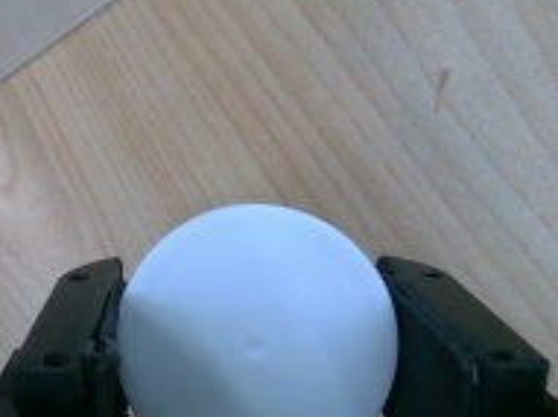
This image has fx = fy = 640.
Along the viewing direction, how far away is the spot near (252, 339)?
about 87mm

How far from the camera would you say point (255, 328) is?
about 88mm

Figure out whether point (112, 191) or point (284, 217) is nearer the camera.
point (284, 217)

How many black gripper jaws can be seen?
Two

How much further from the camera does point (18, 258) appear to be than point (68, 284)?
about 59mm

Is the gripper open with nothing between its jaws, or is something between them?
Something is between them

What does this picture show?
A smooth, round white object sits between two black gripper jaws above a light wood-grain surface, with part of a grey item in the top left corner.

